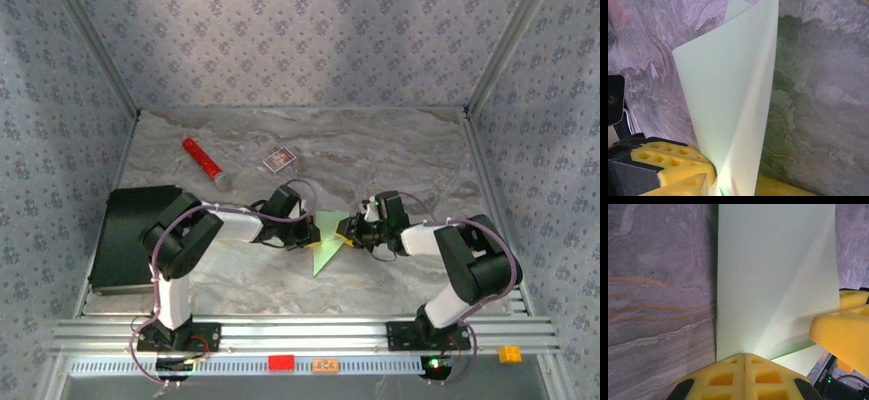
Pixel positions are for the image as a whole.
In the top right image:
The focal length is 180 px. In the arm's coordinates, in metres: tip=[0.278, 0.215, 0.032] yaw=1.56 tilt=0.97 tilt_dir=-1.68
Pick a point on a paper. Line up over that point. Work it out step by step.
Paper: at (731, 83)
Where the gripper would land: (741, 172)
Offset right in the image ~ -0.010 m
Offset up in the image ~ 0.047 m
Image right, in the arm's axes = (cos(yaw), sin(yaw)) = (cos(1.56), sin(1.56)) = (0.011, 1.000)
Image up, in the arm's axes = (-sin(yaw), cos(yaw)) = (-1.000, 0.011)
Move = offset right * image right + offset up * image up = -0.010 * (0.011, 1.000) + 0.047 * (-1.000, 0.011) = (-0.047, -0.009) m
Goal = tip + move = (0.278, 0.215) + (-0.047, -0.009) = (0.231, 0.206) m
Distance to move = sqrt((-0.047)**2 + (-0.009)**2) = 0.048 m
Lined up before moving (within 0.02 m)? 0.048 >= 0.02, so no
